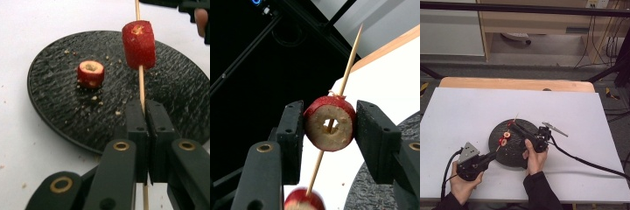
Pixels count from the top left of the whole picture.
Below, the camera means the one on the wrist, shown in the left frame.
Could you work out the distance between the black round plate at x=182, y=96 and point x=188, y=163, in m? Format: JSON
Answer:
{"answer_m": 0.17}
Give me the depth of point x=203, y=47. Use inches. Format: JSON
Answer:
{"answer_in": 13}
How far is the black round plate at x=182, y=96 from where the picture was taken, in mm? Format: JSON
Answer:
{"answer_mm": 213}
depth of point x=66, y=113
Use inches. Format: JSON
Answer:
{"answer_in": 7}
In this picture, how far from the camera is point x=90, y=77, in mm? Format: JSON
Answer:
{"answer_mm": 196}
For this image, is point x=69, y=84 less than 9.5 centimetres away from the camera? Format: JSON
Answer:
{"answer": false}
